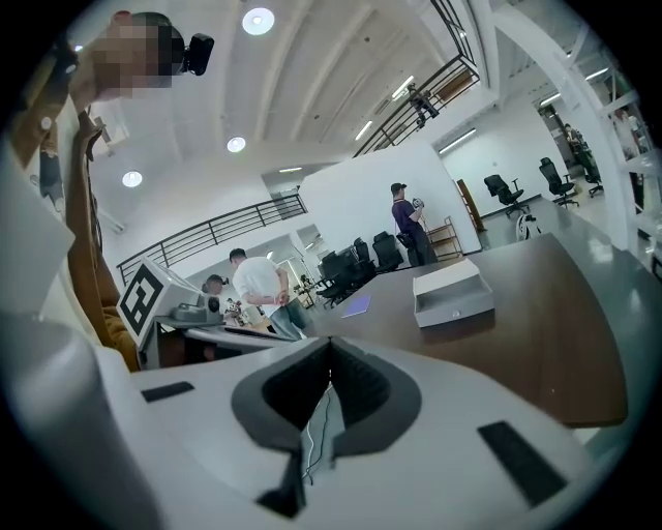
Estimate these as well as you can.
The surface at column 215, row 172 vs the box at column 452, row 293: is the first one nearer the camera? Return a boolean.
false

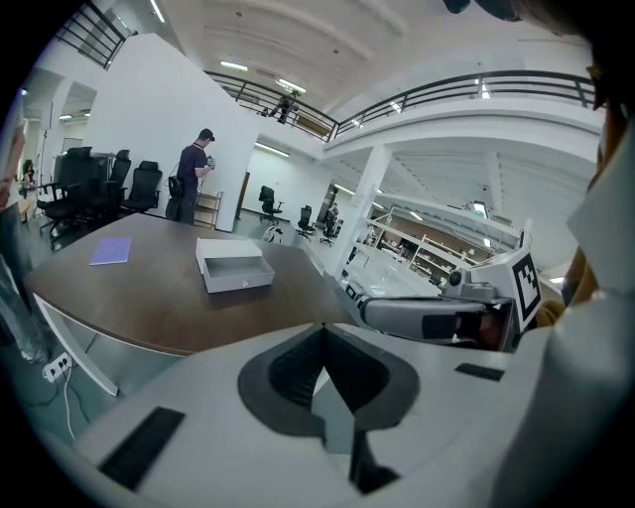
The surface at column 317, row 127 vs the box at column 234, row 271: is the first one nearer the camera? Return a boolean.
false

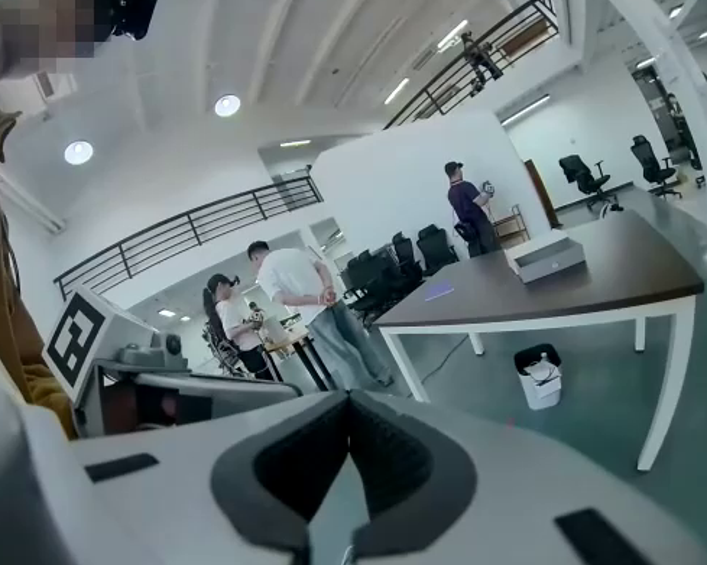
The surface at column 187, row 322 vs the surface at column 378, row 101: is the first one nearer the camera? Return a boolean.
true

